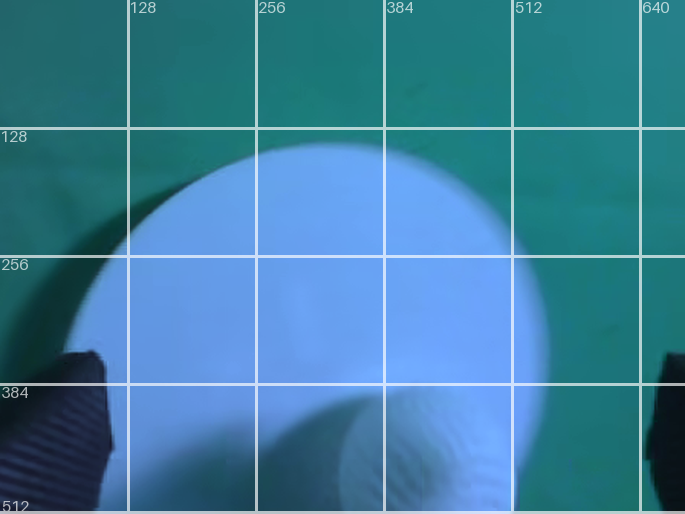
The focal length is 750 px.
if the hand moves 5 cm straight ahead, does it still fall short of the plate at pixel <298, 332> yes
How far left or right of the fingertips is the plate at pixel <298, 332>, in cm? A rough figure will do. left by 2 cm
